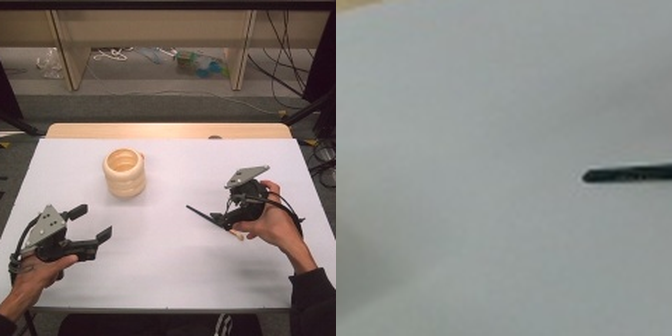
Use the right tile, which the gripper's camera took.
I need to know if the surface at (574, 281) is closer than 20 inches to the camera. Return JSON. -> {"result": true}
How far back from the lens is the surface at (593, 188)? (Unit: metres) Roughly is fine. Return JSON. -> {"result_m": 0.35}
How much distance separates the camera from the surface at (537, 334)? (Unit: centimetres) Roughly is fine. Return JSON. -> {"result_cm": 26}
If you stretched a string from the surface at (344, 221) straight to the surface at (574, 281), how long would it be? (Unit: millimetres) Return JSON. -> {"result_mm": 101}
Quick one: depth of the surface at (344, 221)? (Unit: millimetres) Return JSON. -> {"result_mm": 309}
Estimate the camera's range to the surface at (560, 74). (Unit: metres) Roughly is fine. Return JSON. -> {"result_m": 0.45}
